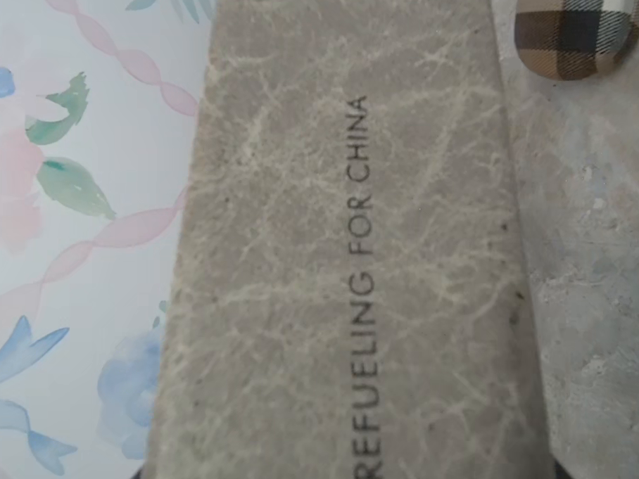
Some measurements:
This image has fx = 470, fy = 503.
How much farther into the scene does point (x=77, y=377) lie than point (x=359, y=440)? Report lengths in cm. about 49.8 centimetres
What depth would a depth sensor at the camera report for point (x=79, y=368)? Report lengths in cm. about 57.0 centimetres
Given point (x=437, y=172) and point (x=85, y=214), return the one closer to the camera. point (x=437, y=172)
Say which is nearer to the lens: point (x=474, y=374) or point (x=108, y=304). point (x=474, y=374)
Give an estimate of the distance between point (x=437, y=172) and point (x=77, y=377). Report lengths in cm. about 58.3 centimetres
